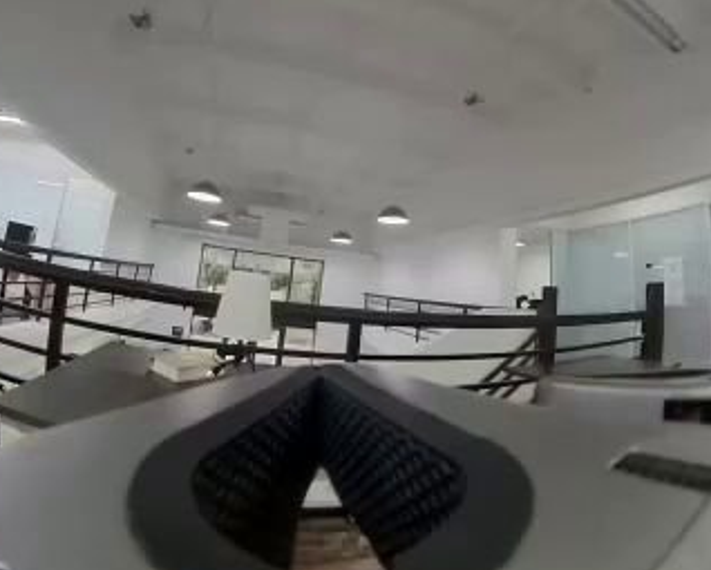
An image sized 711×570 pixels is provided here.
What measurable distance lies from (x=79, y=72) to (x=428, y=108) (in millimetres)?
4094

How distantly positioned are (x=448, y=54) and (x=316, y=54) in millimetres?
1402

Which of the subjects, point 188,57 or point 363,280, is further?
point 363,280

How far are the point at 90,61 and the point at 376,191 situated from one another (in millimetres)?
5351

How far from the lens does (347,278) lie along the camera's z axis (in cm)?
761.6

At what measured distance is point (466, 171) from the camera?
5588 millimetres

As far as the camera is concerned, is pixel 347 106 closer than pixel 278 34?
No

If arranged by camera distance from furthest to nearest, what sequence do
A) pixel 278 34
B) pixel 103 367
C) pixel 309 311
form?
pixel 278 34 → pixel 309 311 → pixel 103 367

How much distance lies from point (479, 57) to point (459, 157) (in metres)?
2.32

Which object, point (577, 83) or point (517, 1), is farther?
point (577, 83)

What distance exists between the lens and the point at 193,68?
120.97 inches

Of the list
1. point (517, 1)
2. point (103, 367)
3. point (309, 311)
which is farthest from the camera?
point (517, 1)

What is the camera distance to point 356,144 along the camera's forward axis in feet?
15.96

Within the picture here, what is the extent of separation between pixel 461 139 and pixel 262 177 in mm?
3658

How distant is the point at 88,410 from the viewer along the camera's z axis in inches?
24.56

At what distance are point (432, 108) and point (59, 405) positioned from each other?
450.1cm

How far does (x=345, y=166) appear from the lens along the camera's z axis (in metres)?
5.60

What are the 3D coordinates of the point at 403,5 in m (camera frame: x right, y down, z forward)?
(0.509, -2.374, 2.294)

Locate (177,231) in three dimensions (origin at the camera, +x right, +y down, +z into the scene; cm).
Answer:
(-376.6, -103.3, 646.9)

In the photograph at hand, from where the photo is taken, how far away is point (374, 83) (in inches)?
136.36

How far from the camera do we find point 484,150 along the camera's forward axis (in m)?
4.92

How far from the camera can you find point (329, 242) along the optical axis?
24.558 feet

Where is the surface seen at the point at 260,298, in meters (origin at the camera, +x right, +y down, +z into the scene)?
(-0.245, 0.040, 0.865)
